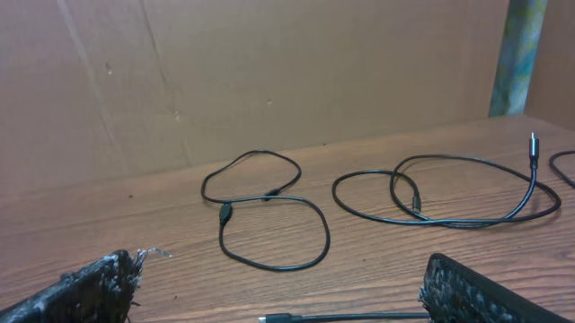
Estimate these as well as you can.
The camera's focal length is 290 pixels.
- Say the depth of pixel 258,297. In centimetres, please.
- 30.7 centimetres.
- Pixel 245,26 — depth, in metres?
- 0.541 metres.
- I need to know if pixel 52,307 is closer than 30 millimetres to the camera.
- Nope.
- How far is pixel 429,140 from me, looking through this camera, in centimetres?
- 57.9 centimetres.
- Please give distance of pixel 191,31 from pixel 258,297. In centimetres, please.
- 47.3 centimetres.
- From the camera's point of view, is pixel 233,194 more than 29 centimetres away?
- Yep.
